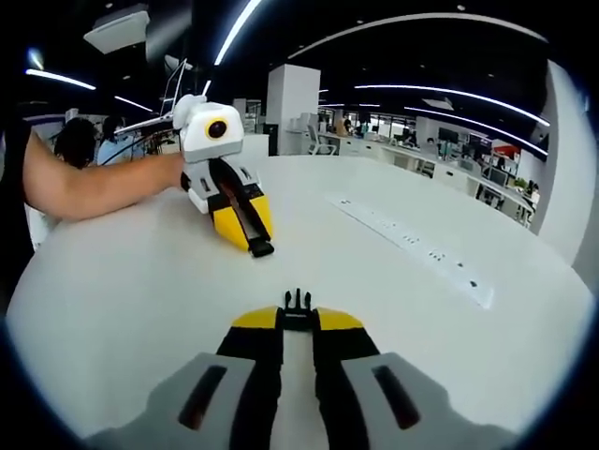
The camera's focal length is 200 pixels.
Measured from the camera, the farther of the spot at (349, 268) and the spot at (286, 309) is the spot at (349, 268).
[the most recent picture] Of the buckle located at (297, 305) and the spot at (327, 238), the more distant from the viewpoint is the spot at (327, 238).
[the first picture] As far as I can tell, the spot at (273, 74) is 158.1 in from the camera.
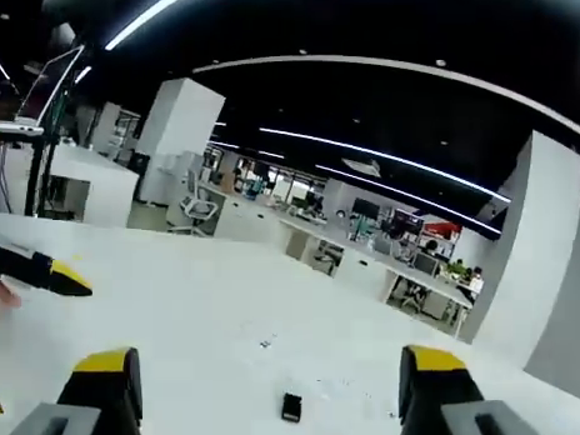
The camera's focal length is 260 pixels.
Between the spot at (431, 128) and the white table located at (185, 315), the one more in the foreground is the white table located at (185, 315).
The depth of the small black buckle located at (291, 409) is 8.6 in.
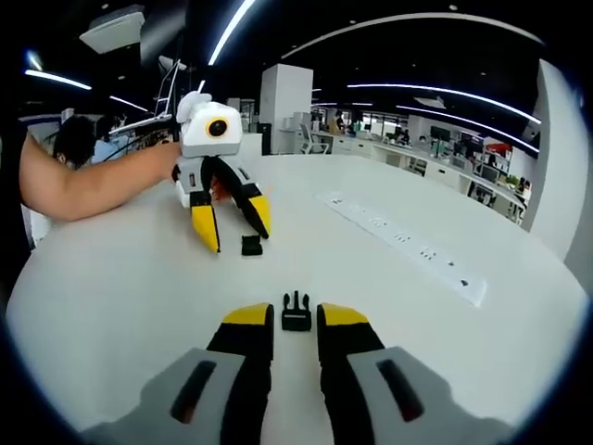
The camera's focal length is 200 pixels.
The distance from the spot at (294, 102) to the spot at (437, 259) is 195.5 in.
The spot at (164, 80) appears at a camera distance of 23.6 in.
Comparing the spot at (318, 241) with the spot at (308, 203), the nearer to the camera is the spot at (318, 241).
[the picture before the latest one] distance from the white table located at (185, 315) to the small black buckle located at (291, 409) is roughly 7.8 in
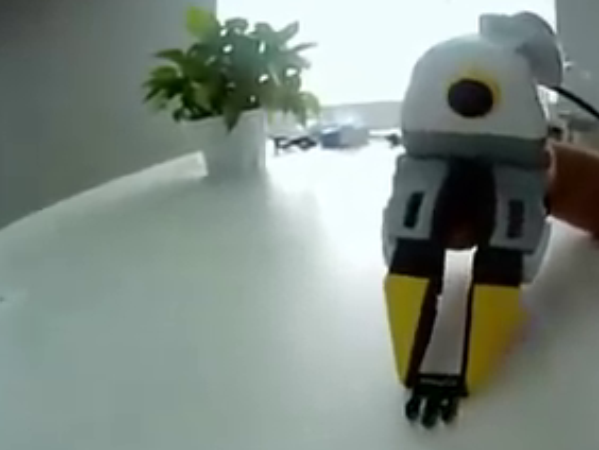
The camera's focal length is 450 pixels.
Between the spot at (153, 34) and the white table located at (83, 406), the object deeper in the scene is the spot at (153, 34).
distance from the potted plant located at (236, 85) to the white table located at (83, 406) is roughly 28.8 in
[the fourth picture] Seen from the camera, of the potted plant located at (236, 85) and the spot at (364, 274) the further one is the potted plant located at (236, 85).
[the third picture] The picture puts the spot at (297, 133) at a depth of 141.6 in.
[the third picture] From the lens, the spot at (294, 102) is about 164.0 in away.
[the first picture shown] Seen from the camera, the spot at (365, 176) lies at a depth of 19.7 in.
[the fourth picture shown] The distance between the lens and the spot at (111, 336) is 10.7 in.
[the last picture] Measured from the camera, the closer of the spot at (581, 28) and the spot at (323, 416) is the spot at (323, 416).
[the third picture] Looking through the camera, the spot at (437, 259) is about 7.3 in away.
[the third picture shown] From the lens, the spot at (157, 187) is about 14.0 in away.
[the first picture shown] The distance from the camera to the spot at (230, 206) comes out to 7.6 in.
